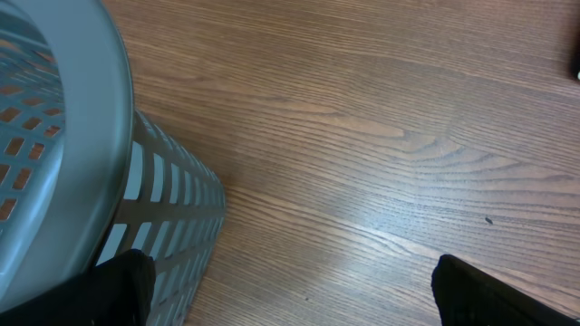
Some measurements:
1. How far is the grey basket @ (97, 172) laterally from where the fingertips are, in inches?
left 2.0
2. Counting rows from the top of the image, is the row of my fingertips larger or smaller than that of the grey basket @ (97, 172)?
larger
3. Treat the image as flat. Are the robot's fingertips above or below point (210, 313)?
above
